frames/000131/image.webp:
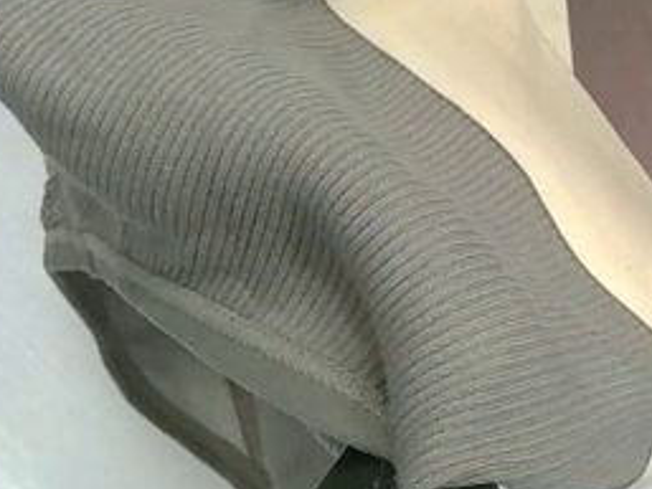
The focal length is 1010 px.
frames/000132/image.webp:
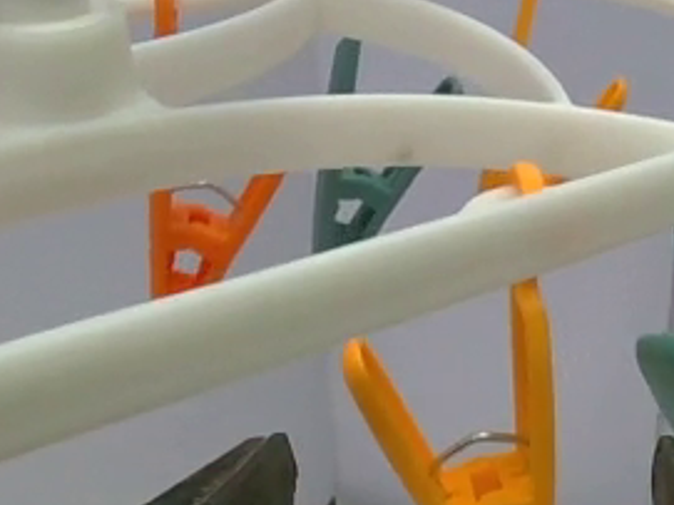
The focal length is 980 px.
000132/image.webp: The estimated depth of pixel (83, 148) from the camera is 15 cm.
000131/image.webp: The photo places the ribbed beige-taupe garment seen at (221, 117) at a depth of 14 cm.
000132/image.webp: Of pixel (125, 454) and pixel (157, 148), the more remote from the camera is pixel (125, 454).
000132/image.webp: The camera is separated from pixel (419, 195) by 70 cm.
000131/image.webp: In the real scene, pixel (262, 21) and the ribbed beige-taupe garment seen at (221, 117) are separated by 2 cm, point to point.
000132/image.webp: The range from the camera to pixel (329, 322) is 12 cm.
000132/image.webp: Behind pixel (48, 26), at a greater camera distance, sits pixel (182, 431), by 48 cm.
